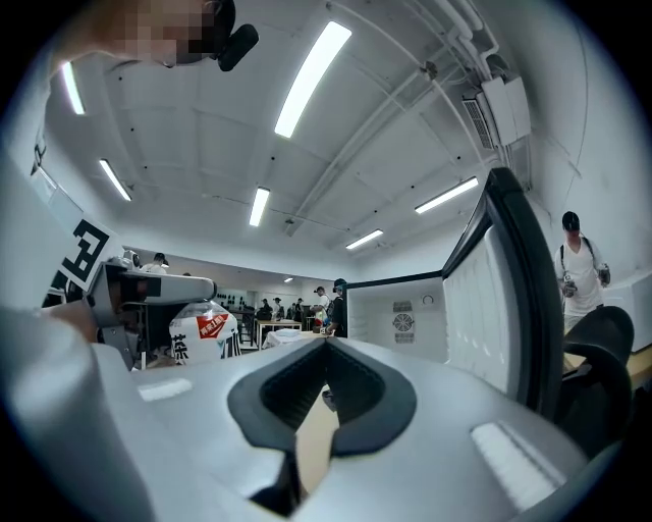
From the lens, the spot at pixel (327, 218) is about 4087 mm away.
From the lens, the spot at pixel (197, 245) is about 3562 mm away.
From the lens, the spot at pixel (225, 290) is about 4535 mm away.
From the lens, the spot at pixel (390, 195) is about 3184 mm away.
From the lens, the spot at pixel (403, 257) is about 4255 mm away.
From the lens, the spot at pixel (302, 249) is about 4975 mm away.
